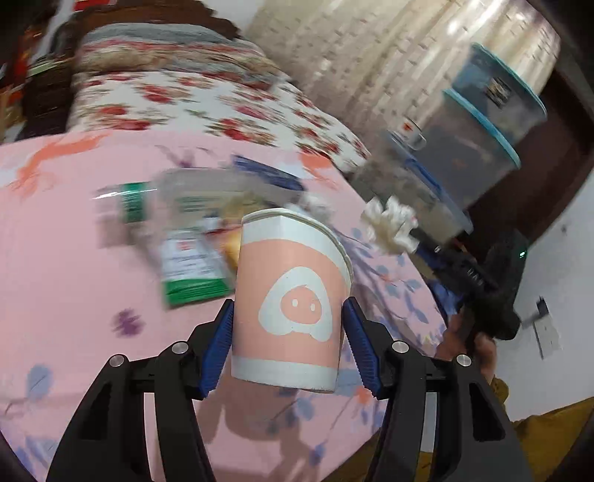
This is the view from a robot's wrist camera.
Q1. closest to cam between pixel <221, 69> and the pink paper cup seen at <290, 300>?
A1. the pink paper cup seen at <290, 300>

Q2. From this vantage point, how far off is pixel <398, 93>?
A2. 103.8 centimetres

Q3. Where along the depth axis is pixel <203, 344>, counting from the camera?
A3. 7.7 centimetres

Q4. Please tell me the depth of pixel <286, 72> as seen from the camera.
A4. 145.6 centimetres

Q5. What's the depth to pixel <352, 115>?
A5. 130.9 centimetres

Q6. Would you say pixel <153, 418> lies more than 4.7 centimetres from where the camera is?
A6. yes

